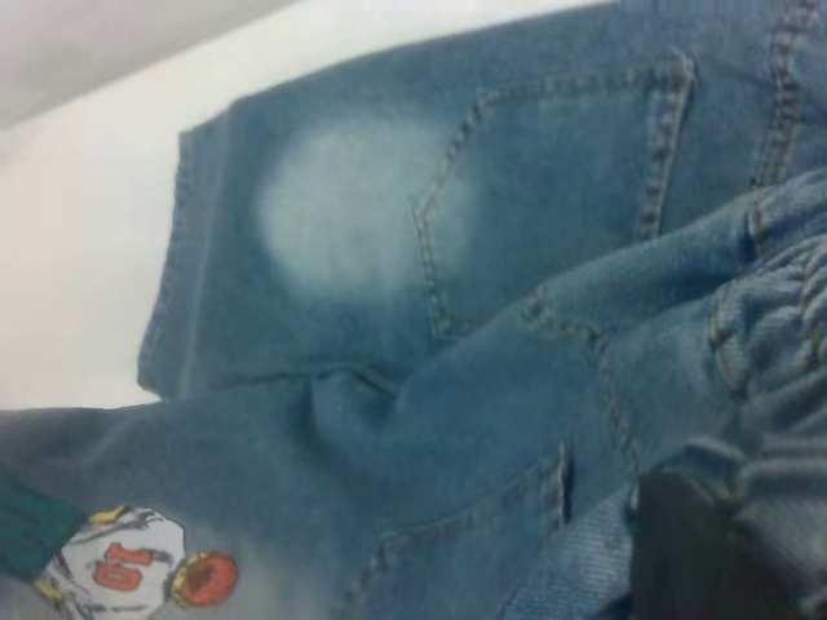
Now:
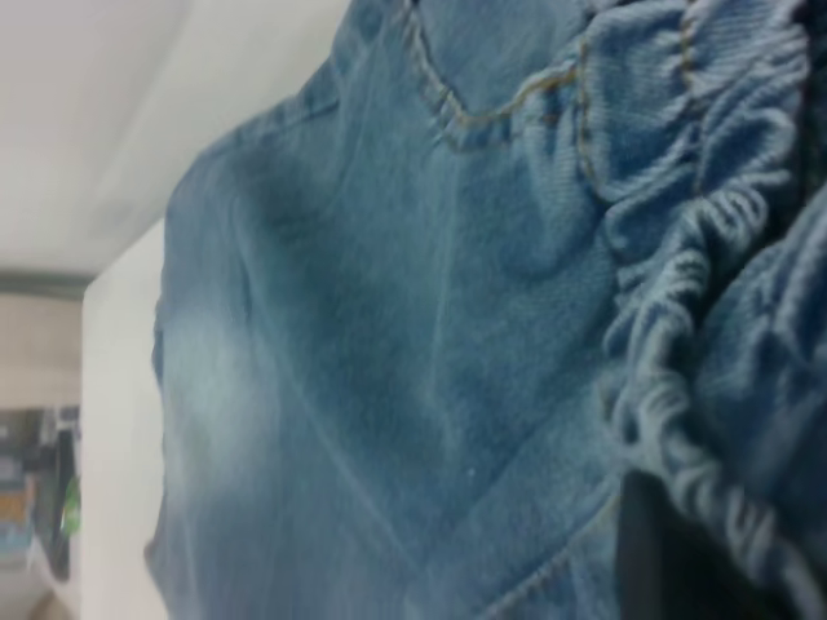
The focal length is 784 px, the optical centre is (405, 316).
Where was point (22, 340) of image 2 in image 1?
out of view
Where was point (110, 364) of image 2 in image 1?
[30, 216]
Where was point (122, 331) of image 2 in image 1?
[58, 183]
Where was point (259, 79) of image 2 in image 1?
out of view
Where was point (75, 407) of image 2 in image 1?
out of view
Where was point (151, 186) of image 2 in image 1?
[133, 52]
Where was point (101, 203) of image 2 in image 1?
[69, 57]
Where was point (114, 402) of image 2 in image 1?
[34, 250]
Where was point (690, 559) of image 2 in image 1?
on the gripper
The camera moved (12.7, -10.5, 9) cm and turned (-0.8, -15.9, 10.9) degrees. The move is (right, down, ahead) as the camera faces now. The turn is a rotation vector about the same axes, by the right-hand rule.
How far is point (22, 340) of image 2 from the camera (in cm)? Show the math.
Match in image 1: out of view, so can't triangulate
Estimated depth ≈ 92.2 cm
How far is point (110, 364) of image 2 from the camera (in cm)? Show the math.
Match in image 1: (30, 216)
Lens distortion: small
Without the rotation = (30, 216) rotated by (0.8, 15.9, -10.9) degrees = (258, 261)
Parallax in x = 258 - 110 = 148 px
Pixels from centre = 258 - 405 = -147 px
Depth = (focal length × move right - pixels from centre × move ahead) / parallax = (784 × 12.7 - (-147) × 9) / 148 = (9956.8 - (-1323)) / 148 = 11279.8 / 148 = 76.2 cm
